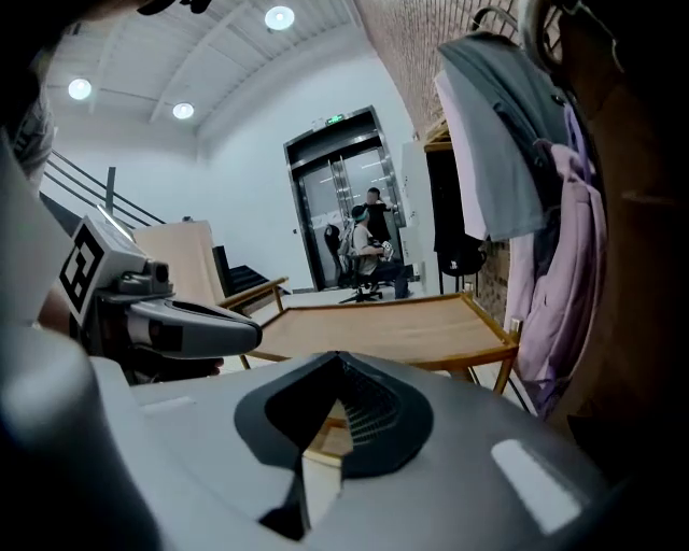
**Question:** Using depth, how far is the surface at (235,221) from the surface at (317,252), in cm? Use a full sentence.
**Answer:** In the real scene, the surface at (235,221) and the surface at (317,252) are separated by 232.0 cm, point to point.

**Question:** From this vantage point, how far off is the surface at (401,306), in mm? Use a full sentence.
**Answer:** Seen from the camera, the surface at (401,306) lies at a depth of 490 mm.

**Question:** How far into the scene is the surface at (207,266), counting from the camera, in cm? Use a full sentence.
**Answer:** The surface at (207,266) sits 221.3 cm from the camera.

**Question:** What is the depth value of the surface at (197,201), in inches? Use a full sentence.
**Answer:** Measured from the camera, the surface at (197,201) is 133.9 in away.

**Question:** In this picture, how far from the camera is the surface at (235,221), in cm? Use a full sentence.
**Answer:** The surface at (235,221) has a depth from the camera of 353.9 cm.

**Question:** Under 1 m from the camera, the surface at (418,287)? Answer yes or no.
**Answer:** No

